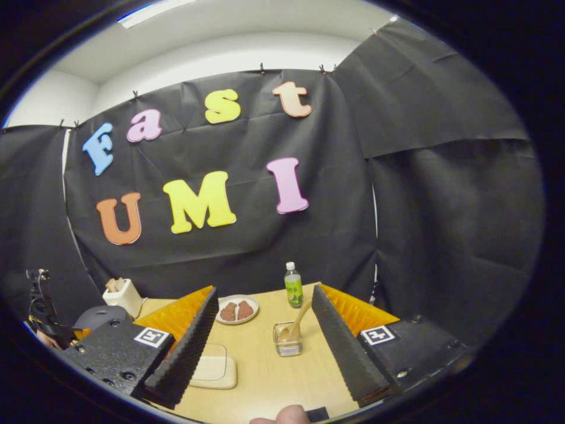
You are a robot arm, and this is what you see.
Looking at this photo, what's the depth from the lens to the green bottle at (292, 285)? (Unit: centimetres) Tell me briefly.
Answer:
The green bottle at (292, 285) sits about 63.8 centimetres away.
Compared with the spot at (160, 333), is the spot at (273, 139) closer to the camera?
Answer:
no
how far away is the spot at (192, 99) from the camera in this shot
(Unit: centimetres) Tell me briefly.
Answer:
81.5 centimetres from the camera.
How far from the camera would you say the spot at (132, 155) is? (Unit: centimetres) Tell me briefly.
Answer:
Its depth is about 75.6 centimetres.
